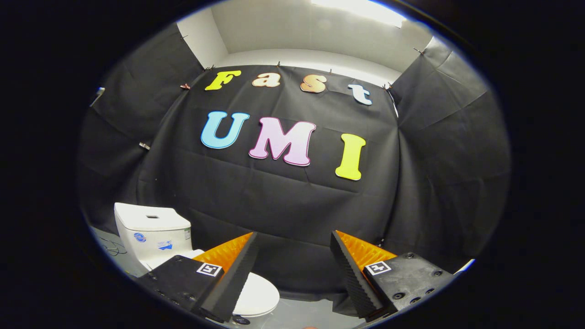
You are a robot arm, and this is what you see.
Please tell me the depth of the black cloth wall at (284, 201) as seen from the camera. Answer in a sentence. The black cloth wall at (284, 201) lies at roughly 76.4cm from the camera.
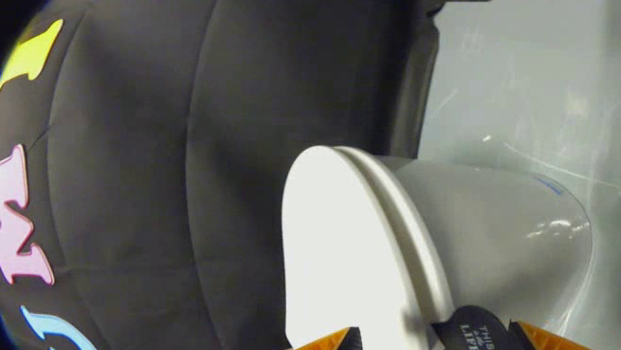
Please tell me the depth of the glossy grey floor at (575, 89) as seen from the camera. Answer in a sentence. The glossy grey floor at (575, 89) lies at roughly 27.2cm from the camera.
